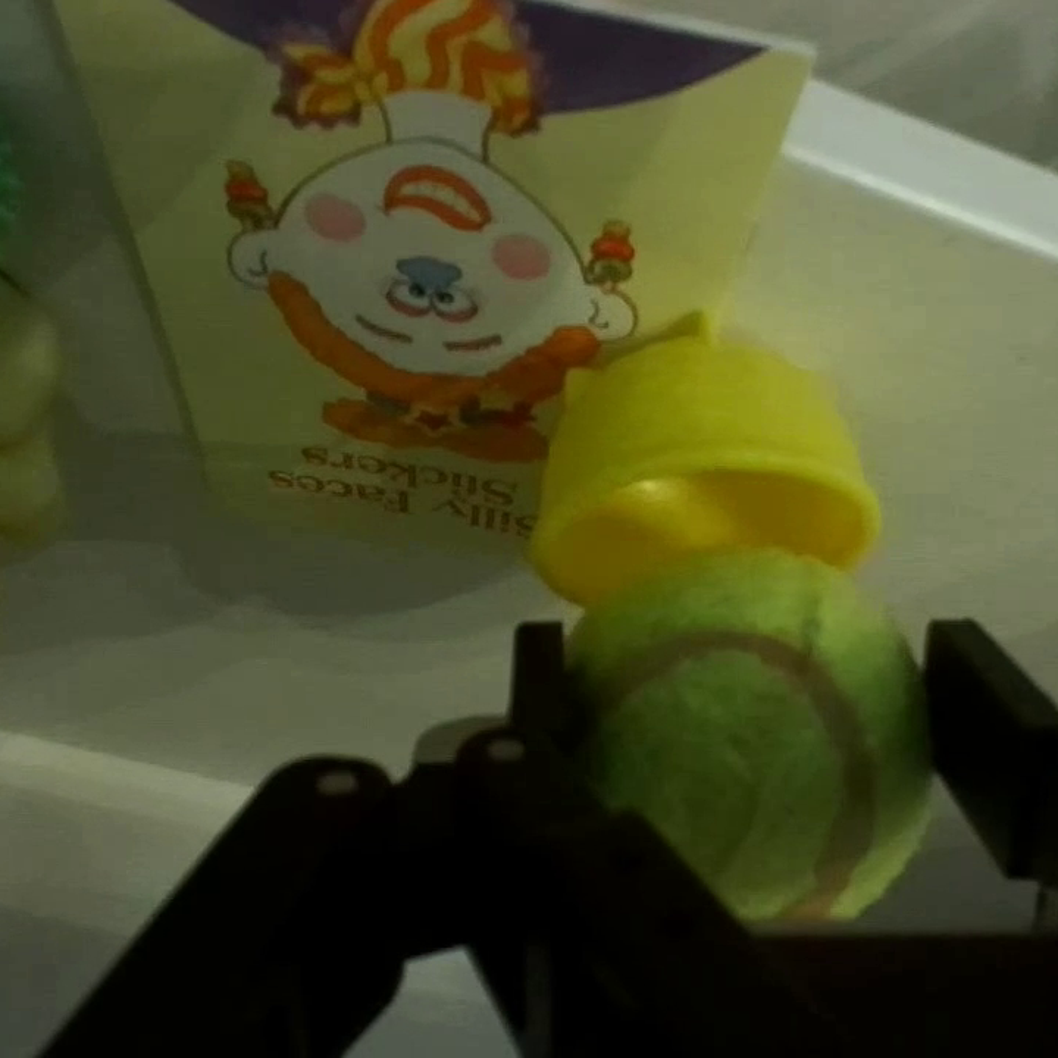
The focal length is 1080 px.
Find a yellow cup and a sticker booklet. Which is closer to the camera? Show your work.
Yellow cup: pixel (704, 443), depth ≈ 16.2 cm
Sticker booklet: pixel (432, 296), depth ≈ 18.8 cm
Comparison: 16.2 < 18.8
Closer to the camera: yellow cup
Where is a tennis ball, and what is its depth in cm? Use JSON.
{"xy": [748, 735], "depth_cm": 13.8}
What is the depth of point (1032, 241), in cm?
16.6
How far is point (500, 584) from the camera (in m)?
0.28
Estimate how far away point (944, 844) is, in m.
0.42
